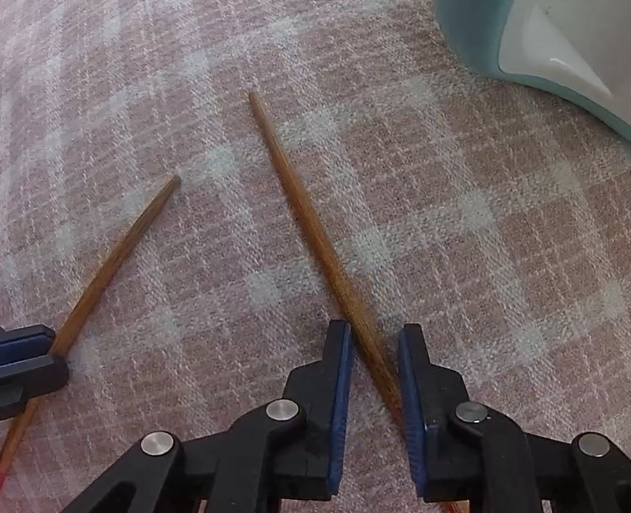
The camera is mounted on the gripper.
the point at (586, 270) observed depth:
109 mm.
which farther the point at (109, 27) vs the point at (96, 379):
The point at (109, 27).
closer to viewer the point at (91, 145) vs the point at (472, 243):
The point at (472, 243).
